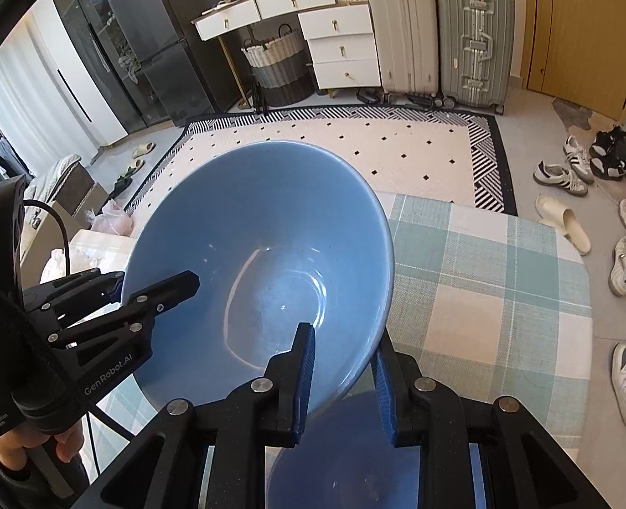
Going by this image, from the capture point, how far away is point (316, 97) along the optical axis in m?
1.62

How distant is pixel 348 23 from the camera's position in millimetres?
1052

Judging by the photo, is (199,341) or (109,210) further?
(109,210)

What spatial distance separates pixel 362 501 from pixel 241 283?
235mm

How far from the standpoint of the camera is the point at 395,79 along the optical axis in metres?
1.27

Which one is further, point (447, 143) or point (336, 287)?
point (447, 143)

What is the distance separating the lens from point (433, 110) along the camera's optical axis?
1265mm

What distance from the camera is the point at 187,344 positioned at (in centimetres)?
17.9

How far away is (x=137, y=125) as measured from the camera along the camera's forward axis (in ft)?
7.44

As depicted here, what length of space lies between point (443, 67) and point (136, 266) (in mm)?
1553

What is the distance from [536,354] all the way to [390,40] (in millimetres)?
1469

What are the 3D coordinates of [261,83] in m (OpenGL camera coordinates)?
(-0.367, 1.132, -1.592)

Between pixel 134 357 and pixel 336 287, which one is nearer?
pixel 134 357

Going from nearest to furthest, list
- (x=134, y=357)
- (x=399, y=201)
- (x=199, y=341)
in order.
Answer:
(x=134, y=357) → (x=199, y=341) → (x=399, y=201)

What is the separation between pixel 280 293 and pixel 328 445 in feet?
0.42

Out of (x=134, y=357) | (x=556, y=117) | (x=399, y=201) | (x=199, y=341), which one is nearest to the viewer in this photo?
(x=134, y=357)

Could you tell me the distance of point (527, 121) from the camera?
1.08m

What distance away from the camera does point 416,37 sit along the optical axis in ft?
3.26

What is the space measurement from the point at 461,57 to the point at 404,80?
35.5cm

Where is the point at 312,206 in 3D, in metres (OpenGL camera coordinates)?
(0.000, 0.032, -0.188)

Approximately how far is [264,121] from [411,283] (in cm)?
161.8

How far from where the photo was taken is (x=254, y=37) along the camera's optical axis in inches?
59.04

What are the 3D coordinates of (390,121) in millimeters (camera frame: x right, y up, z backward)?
(382, 688, -1284)
